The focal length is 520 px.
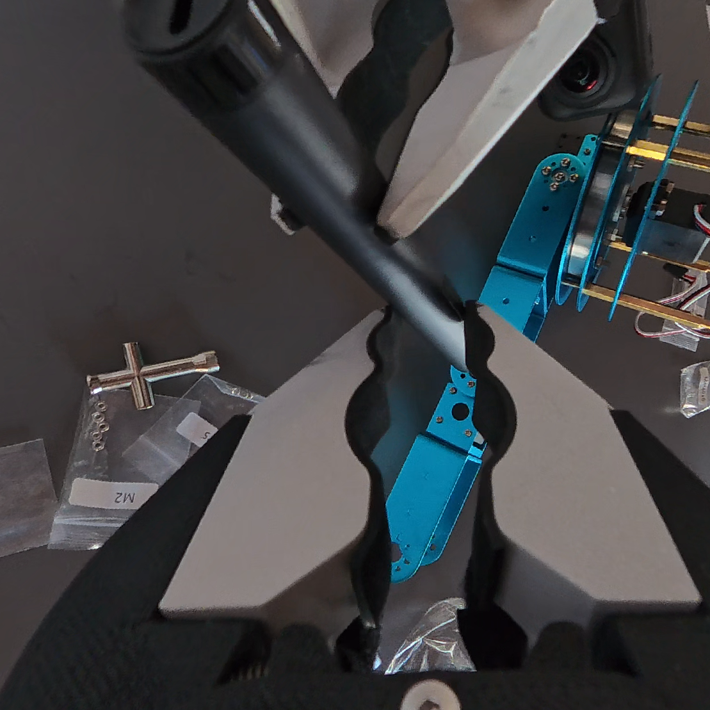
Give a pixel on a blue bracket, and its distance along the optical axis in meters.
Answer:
(436,492), 0.233 meters

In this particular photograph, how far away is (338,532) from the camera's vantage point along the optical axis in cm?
7.4

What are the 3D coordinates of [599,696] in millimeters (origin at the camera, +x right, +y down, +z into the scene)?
(25, 34, 48)

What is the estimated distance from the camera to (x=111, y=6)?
206mm

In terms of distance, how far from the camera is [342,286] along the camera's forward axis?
9.90 inches

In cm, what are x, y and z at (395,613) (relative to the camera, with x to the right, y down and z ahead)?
(2.5, 14.3, 28.5)

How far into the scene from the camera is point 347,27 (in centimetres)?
11.9

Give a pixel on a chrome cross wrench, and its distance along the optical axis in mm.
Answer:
(150, 378), 218 mm

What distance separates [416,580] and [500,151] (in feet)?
0.802

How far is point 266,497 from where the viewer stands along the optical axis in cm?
8.1

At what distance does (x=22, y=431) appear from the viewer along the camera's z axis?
212mm

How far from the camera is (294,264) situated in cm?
24.2

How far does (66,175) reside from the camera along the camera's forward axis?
20.7 cm

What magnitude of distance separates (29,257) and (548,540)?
206 mm
